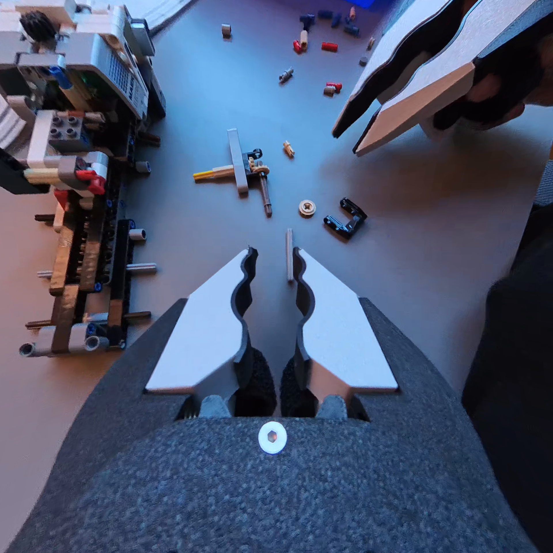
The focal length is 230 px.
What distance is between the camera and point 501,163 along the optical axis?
8.02 inches

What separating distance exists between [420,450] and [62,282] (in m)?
0.17

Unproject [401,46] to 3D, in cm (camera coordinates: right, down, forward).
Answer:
(7.9, -14.5, 14.6)

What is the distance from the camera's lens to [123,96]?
13.7cm

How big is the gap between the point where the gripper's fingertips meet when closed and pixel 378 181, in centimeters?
11.2

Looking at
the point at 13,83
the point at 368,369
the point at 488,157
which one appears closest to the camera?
the point at 368,369

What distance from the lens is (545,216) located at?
191mm

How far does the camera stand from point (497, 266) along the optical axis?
0.574 ft

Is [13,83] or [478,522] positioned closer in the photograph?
[478,522]

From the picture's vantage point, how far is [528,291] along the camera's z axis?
0.15m

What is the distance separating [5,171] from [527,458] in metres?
0.31

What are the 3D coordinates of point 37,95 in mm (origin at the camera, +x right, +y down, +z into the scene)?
(-142, -108, 138)

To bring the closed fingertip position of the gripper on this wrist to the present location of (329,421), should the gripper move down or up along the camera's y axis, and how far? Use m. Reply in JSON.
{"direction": "down", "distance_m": 0.047}

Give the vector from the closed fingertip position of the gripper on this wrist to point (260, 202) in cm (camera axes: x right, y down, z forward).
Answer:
(-1.2, -4.3, 2.5)

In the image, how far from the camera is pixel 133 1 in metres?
0.23

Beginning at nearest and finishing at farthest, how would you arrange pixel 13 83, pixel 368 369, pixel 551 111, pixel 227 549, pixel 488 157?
1. pixel 227 549
2. pixel 368 369
3. pixel 13 83
4. pixel 488 157
5. pixel 551 111

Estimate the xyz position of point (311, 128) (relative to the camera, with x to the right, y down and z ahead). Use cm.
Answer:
(3.0, -12.8, 20.1)

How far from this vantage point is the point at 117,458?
0.156 feet

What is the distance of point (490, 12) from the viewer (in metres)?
0.12

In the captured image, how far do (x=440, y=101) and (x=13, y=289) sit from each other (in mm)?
282

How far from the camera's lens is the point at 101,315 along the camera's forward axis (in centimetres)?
14.0

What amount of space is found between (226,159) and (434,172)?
0.572 feet

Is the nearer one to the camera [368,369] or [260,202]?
[368,369]

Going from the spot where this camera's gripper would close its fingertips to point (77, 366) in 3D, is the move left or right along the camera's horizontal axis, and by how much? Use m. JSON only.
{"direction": "left", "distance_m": 0.119}

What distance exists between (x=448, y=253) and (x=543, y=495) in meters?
0.14

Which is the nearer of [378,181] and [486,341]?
[486,341]

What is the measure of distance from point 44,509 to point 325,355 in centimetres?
6.8
